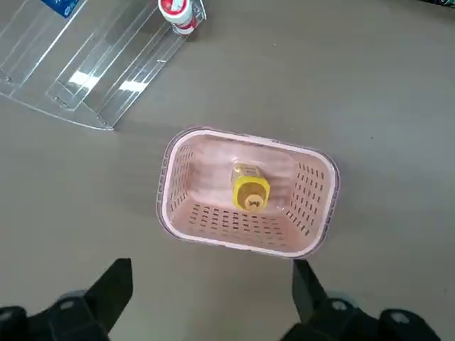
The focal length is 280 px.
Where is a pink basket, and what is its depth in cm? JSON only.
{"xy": [235, 224], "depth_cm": 53.4}
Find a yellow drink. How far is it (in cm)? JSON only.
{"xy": [249, 188], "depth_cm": 44.8}
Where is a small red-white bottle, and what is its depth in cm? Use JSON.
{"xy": [178, 11], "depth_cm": 46.6}
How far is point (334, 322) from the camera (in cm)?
8.7
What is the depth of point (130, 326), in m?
0.700
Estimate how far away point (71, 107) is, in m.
0.599
